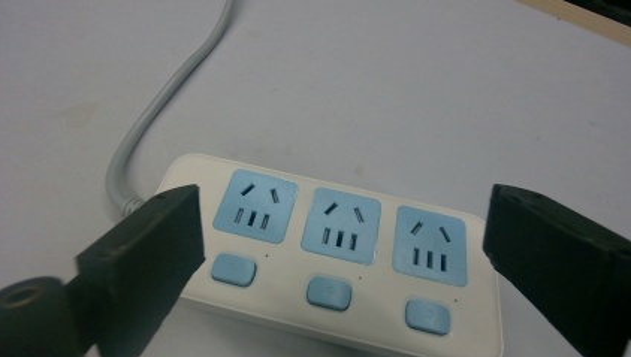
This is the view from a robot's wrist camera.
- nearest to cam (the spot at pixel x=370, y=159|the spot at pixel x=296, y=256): the spot at pixel x=296, y=256
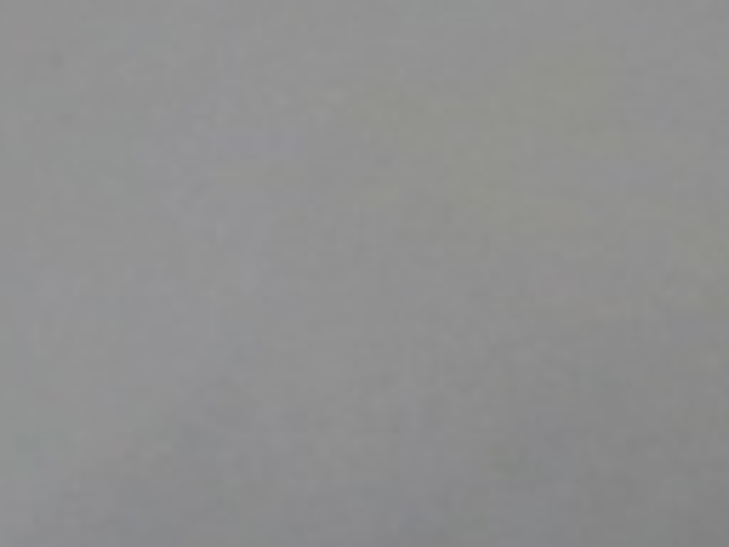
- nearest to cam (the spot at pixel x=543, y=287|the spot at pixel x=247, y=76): the spot at pixel x=543, y=287
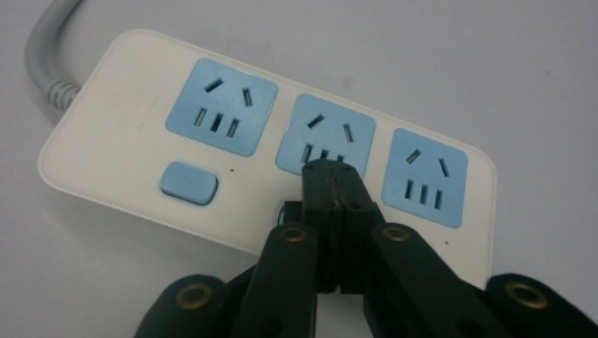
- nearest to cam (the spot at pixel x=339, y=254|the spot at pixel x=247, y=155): the spot at pixel x=339, y=254
